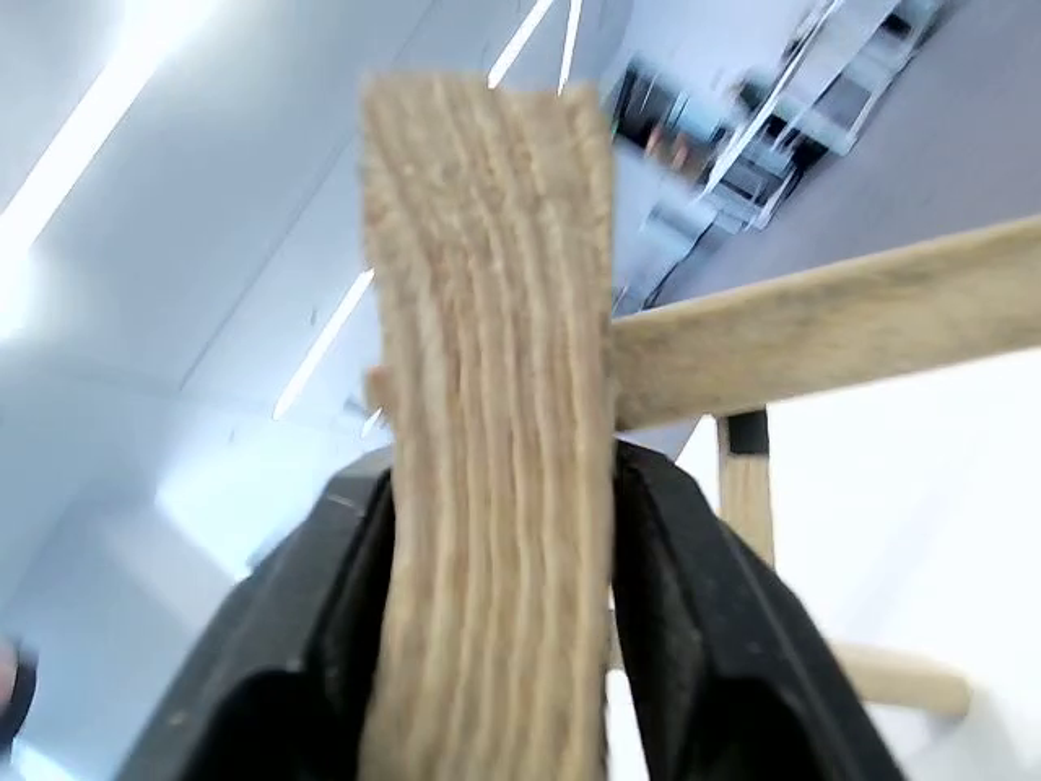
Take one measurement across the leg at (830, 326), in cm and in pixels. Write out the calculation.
True span ≈ 2.2 cm
Opposite edges: (818, 267), (843, 386)
Span in pixels = √((843 - 818)² + (386 - 267)²) = 122 px
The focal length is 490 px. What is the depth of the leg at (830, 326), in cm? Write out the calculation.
Depth = focal length × true span / span in pixels = 490 × 2.2 / 122 = 8.8 cm
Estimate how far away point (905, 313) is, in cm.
8.6
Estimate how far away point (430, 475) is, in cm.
6.8
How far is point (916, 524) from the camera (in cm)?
31.7
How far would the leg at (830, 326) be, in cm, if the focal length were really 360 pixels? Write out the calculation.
Depth = focal length × true span / span in pixels = 360 × 2.2 / 122 = 6.5 cm
